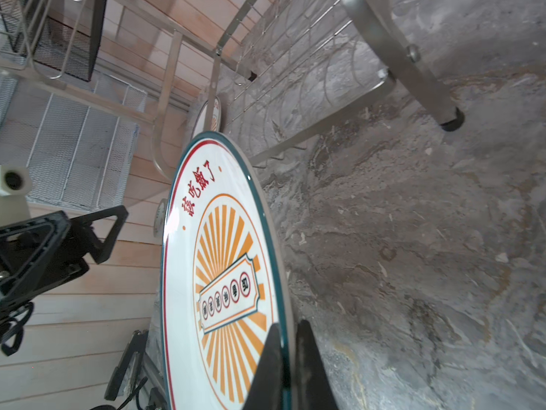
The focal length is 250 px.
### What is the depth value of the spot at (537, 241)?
5.4 in from the camera.

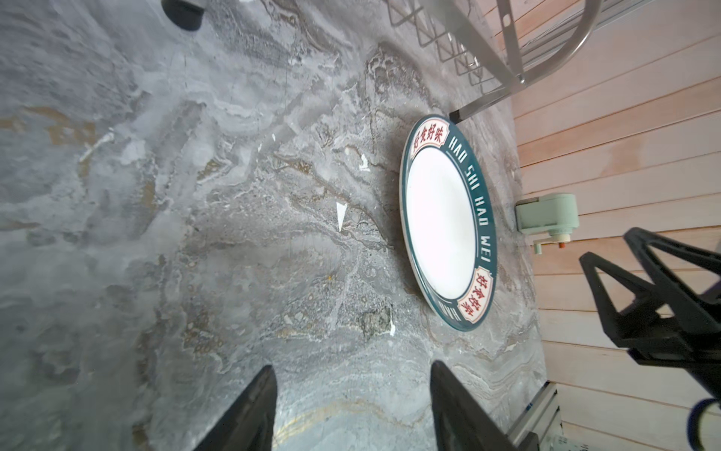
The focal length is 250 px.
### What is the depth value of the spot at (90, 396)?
3.4 in from the camera.

